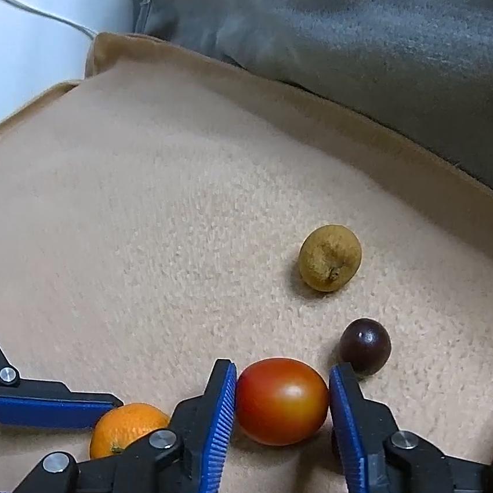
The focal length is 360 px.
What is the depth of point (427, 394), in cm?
13.3
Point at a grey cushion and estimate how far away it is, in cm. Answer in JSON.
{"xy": [450, 32], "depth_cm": 11.5}
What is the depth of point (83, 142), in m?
0.232
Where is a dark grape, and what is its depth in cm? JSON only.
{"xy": [365, 346], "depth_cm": 12.8}
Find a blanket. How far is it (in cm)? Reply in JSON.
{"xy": [131, 240], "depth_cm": 18.0}
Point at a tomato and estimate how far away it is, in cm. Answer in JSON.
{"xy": [282, 401], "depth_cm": 11.0}
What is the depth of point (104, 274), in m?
0.170
